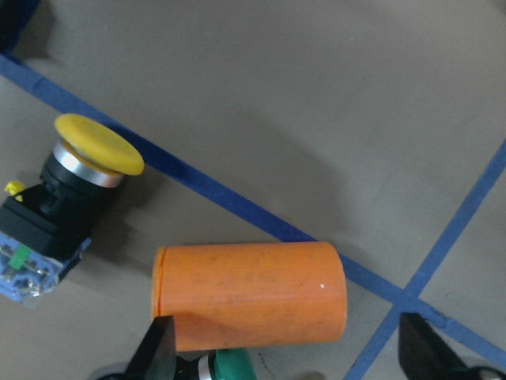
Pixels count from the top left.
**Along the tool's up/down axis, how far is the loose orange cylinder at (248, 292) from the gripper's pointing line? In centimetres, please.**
up 1.7 cm

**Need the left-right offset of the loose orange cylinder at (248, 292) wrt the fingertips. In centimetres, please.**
left 1.5 cm

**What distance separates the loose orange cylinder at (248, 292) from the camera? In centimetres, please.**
15.1 cm

